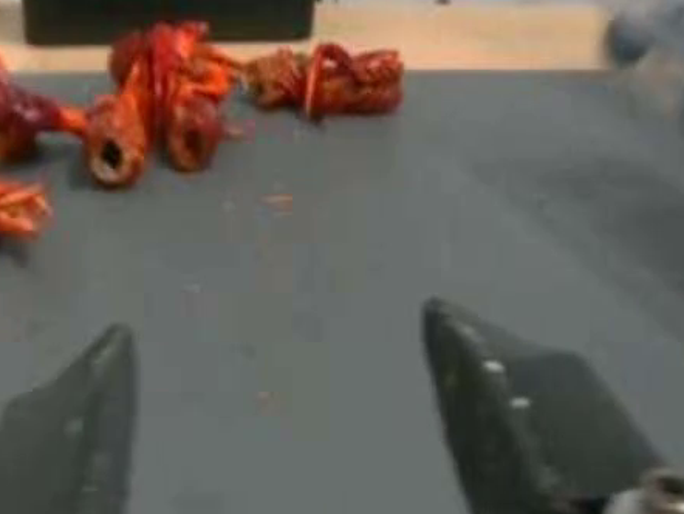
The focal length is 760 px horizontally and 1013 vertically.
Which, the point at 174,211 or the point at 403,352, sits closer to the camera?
the point at 403,352

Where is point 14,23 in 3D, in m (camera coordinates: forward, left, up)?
(0.576, 0.262, 0.141)

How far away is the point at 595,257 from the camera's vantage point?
0.32m

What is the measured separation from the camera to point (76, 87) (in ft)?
1.48

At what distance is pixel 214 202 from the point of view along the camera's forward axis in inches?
12.91

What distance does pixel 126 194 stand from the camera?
1.068 feet

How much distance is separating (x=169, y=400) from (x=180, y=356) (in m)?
0.02

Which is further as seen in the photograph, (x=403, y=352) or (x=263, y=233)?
(x=263, y=233)

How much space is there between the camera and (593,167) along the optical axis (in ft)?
1.33

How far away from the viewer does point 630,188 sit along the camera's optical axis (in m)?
0.39

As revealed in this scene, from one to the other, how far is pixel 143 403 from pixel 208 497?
1.52 inches

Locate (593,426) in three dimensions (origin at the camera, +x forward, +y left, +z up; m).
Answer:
(0.096, -0.030, -0.016)

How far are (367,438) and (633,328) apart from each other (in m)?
0.11

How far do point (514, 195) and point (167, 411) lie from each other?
0.21 metres

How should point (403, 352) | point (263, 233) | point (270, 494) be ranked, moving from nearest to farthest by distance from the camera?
point (270, 494), point (403, 352), point (263, 233)

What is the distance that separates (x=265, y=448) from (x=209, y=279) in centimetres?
8.2

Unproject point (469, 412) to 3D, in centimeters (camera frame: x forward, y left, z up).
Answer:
(11.2, -1.8, -1.7)

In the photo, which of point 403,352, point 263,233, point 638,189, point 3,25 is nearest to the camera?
point 403,352

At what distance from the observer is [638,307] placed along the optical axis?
0.945ft

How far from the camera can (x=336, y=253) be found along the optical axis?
29.8 cm

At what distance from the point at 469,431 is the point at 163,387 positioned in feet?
0.41

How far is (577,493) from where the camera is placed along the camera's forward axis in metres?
0.09

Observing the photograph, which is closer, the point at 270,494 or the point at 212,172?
the point at 270,494
